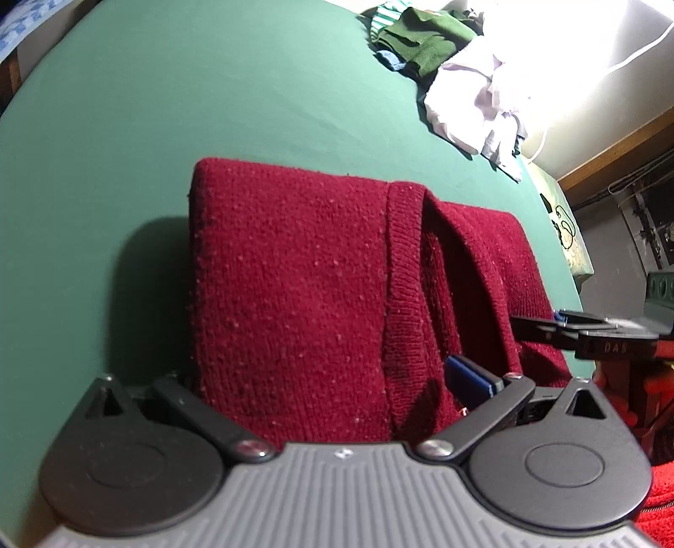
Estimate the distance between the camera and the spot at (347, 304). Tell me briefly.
14.7cm.
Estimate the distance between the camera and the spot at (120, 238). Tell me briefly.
14.6cm.
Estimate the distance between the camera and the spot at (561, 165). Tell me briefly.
105.9cm.
